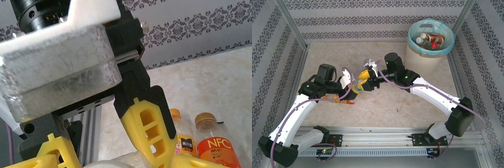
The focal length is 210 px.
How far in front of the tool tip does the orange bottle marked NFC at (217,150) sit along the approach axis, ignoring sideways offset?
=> ~18.6 cm
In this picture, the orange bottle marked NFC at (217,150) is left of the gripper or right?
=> right
